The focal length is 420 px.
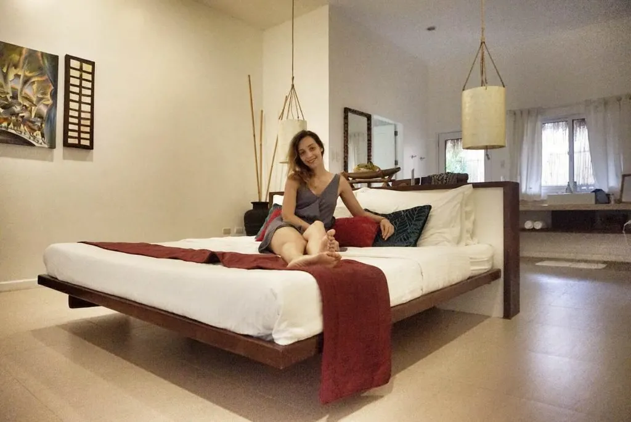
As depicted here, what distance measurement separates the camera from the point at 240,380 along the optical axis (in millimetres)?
1677

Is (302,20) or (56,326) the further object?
(302,20)

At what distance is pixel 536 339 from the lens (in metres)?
2.24

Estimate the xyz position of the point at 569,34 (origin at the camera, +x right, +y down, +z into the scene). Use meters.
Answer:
(3.71, -2.56, 6.10)

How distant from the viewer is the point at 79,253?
222 cm

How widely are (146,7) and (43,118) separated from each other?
1.71 meters

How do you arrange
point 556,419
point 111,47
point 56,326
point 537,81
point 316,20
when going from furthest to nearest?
point 537,81
point 316,20
point 111,47
point 56,326
point 556,419

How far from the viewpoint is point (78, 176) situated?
4031mm

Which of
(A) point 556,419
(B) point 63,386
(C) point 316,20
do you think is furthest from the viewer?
(C) point 316,20

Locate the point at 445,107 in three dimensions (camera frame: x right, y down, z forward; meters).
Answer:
(2.28, -1.82, 7.34)

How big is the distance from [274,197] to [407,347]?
2002 mm

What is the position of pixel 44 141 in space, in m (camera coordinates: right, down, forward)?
(-2.46, -0.63, 3.79)

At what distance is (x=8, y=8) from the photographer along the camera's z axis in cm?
360

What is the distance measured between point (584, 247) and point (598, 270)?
962 millimetres

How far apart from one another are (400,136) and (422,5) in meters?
2.01

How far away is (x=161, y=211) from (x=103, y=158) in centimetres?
82

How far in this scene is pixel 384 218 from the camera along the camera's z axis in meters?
2.70

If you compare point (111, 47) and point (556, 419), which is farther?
point (111, 47)

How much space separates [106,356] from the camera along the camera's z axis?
6.40 feet

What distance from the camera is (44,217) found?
3811mm

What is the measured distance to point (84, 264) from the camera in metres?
2.13

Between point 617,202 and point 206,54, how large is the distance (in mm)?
5654

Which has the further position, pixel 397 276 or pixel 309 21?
pixel 309 21
